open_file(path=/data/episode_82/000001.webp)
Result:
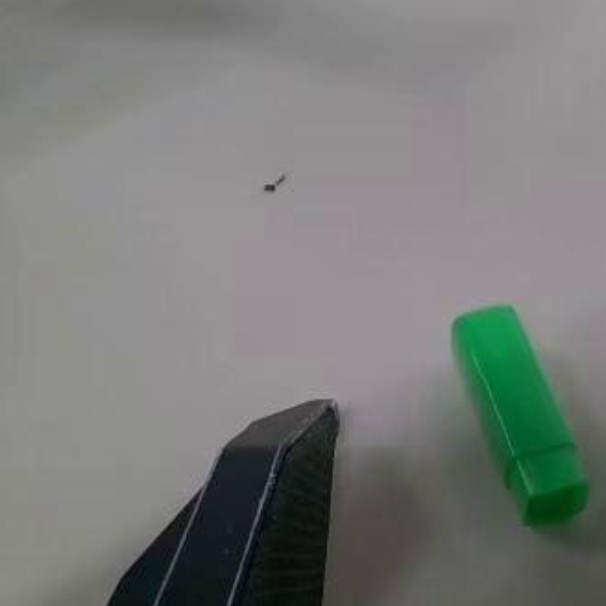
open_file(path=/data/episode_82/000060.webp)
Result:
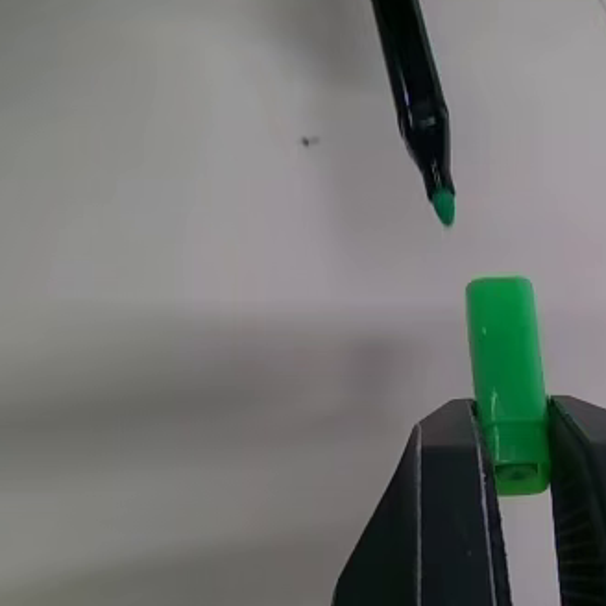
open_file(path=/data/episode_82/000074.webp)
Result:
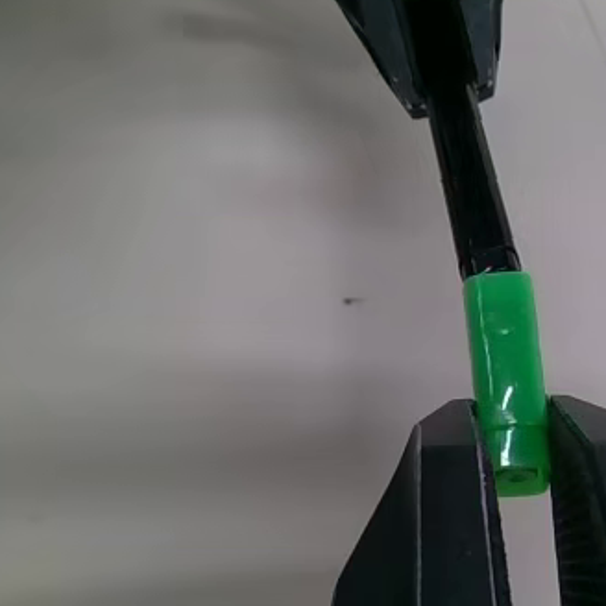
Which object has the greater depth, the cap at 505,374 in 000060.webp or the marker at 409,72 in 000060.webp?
The marker

